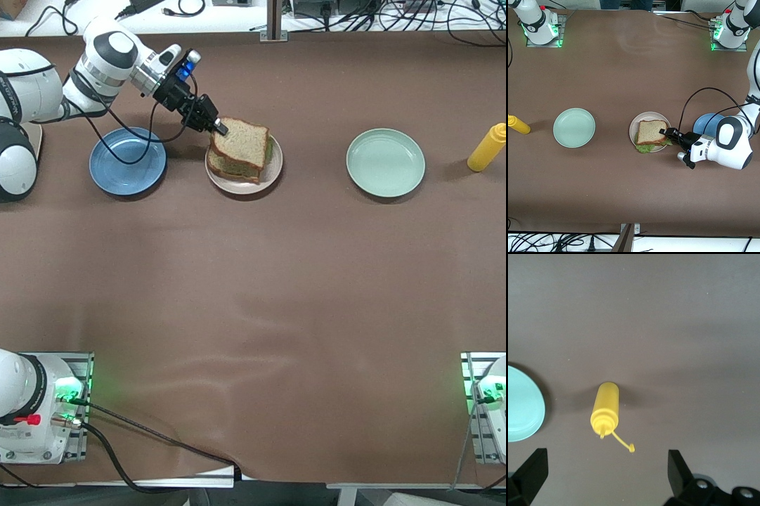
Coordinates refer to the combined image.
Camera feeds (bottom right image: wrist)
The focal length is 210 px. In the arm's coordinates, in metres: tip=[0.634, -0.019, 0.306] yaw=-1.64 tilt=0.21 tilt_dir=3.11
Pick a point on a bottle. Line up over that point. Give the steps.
Bottle: pixel (605, 409)
Where the gripper would land: (615, 362)
Gap right in the image ≈ -0.017 m
Gap up in the image ≈ -0.048 m
Image right, in the arm's axes = (cos(yaw), sin(yaw)) = (cos(-1.64), sin(-1.64)) = (-0.069, -0.998)
Image up, in the arm's axes = (-sin(yaw), cos(yaw)) = (0.998, -0.069)
Move = gap right × image right + gap up × image up = -0.017 × (-0.069, -0.998) + (-0.048) × (0.998, -0.069) = (-0.047, 0.020) m
Goal = tip + move = (0.634, -0.019) + (-0.047, 0.020) = (0.587, 0.001) m
Length of the move = √((-0.047)² + 0.020²) = 0.051 m
Lined up to begin with (within 0.02 m)? 0.051 ≥ 0.02, so no
